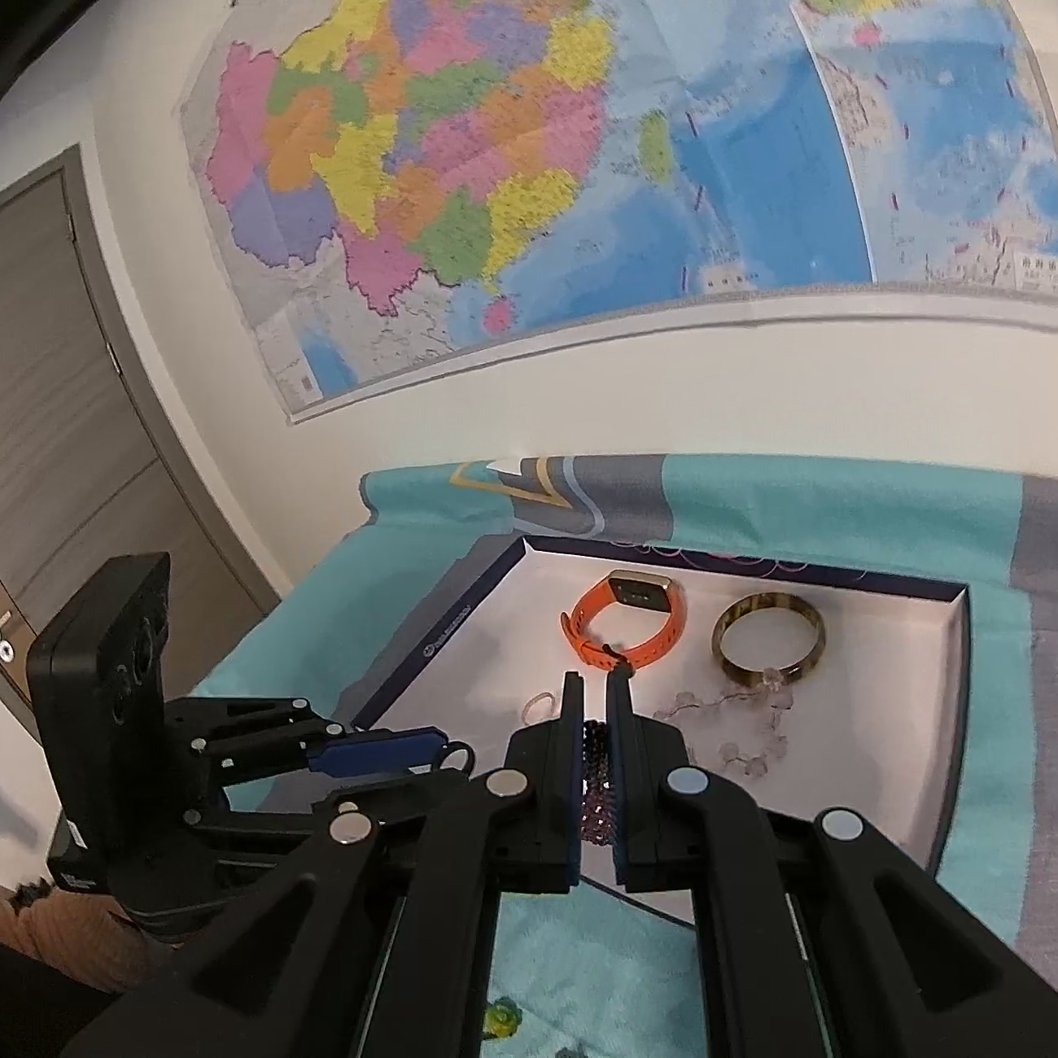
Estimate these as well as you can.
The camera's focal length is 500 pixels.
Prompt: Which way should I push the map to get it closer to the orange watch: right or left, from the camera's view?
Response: right

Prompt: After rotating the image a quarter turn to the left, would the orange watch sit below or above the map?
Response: above

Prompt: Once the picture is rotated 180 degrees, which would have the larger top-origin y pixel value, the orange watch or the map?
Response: the map

